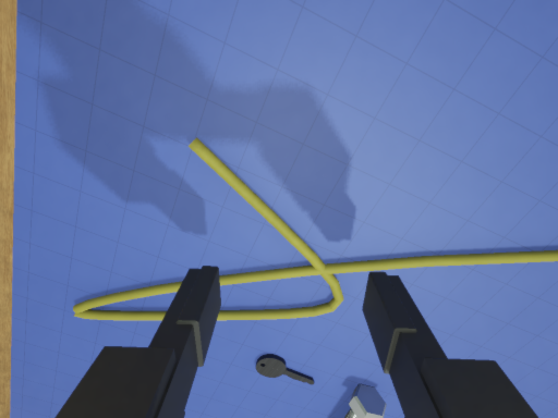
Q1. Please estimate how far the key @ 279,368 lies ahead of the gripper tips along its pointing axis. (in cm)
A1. 4.1 cm.

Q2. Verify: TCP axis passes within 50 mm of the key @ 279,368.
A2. no

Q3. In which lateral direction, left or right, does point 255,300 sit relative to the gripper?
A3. left

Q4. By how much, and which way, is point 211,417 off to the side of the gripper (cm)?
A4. Should be 7.3 cm left.

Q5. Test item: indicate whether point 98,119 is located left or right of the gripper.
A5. For point 98,119, it's left.

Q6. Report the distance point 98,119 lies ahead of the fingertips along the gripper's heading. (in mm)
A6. About 39 mm, forward only.

